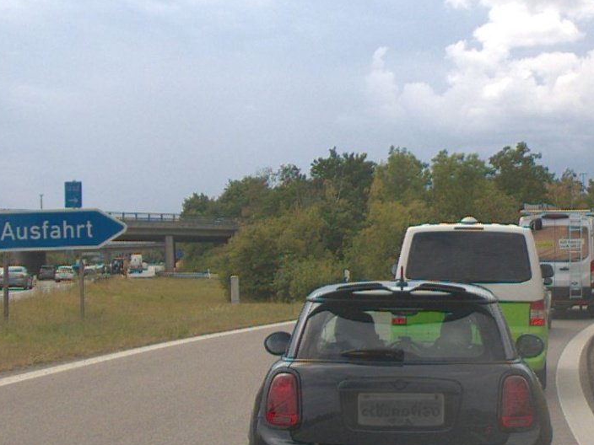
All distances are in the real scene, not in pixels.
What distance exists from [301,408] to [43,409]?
293 inches

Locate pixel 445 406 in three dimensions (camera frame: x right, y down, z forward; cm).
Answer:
(80, 94, 727)

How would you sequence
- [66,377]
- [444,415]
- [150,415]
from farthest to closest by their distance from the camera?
[66,377] > [150,415] > [444,415]

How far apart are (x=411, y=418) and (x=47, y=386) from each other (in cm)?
1017

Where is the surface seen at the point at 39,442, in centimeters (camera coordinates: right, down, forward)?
(-220, 180, 1181)

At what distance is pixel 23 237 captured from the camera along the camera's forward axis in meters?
34.8

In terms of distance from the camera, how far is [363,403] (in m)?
7.22

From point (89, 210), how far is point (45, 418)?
2159cm

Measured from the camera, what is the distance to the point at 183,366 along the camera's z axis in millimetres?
19539

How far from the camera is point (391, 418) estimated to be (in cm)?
724

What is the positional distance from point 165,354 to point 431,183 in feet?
190

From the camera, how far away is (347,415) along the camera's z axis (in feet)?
23.7

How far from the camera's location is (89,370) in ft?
61.9

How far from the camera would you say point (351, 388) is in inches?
288

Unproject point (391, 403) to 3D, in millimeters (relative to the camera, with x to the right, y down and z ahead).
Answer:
(506, 926, 7270)

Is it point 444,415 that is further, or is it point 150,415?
point 150,415

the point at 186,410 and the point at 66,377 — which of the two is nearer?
the point at 186,410

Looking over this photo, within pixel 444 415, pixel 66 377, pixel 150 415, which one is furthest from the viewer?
pixel 66 377

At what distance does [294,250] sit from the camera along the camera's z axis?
224ft

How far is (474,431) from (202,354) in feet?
49.8

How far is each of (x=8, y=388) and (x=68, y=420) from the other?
313 cm

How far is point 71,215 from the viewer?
34.8 metres
